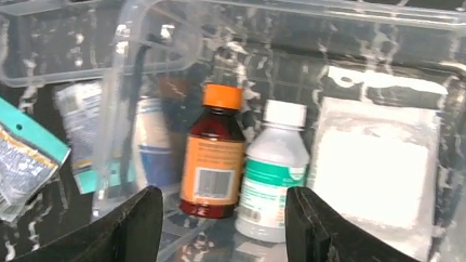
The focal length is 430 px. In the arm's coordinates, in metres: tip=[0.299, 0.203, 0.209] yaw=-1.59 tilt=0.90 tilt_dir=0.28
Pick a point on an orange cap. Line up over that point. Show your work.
Orange cap: pixel (220, 95)
Going straight down, the gripper lands at: (310, 162)
Error right in the image ~ -0.064 m
Error up in the image ~ 0.048 m
Image right, in the arm's axes = (cos(yaw), sin(yaw)) = (cos(-1.59), sin(-1.59)) = (-0.019, -1.000)
Image up, in the arm's axes = (-sin(yaw), cos(yaw)) = (1.000, -0.019)
Move = error right * image right + error up * image up = -0.064 * (-0.019, -1.000) + 0.048 * (1.000, -0.019) = (0.049, 0.063) m
Target = tip + move = (0.299, 0.203) + (0.049, 0.063) = (0.348, 0.266) m
Distance to move = sqrt(0.049**2 + 0.063**2) = 0.080 m
Lined up already (within 0.02 m)? 0.080 >= 0.02, so no
